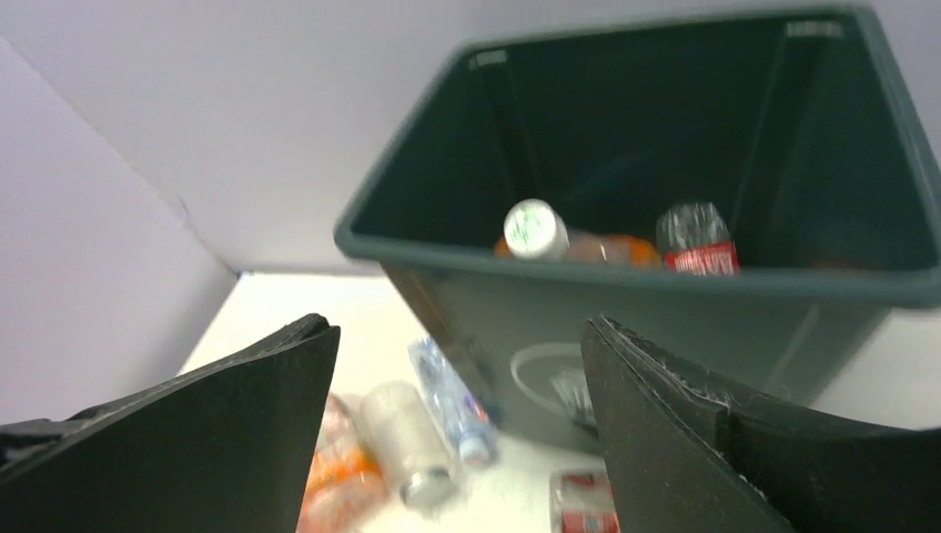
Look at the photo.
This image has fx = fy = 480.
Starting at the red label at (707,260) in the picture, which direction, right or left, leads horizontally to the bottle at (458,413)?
Left.
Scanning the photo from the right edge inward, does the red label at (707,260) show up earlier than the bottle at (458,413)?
Yes.
